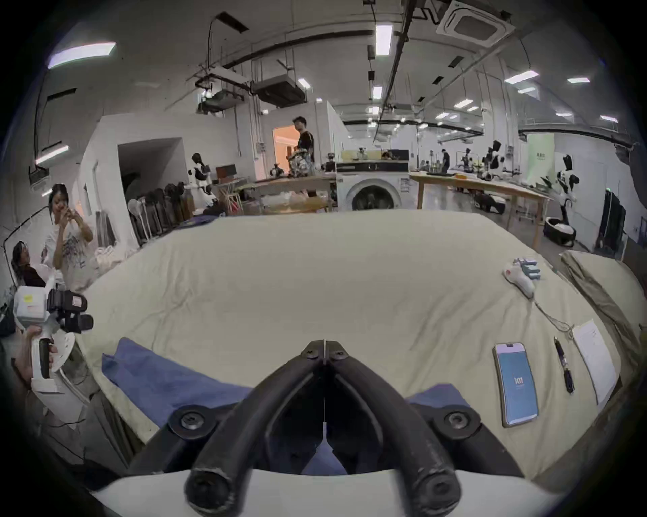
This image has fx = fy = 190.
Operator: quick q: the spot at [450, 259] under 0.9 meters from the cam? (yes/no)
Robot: yes
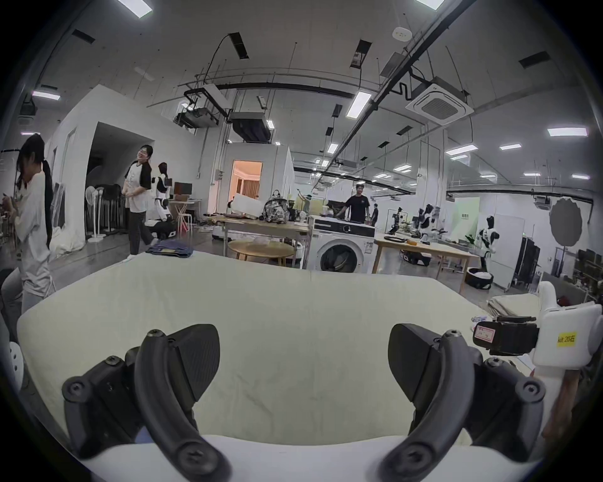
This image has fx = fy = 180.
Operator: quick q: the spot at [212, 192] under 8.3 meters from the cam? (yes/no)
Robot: yes
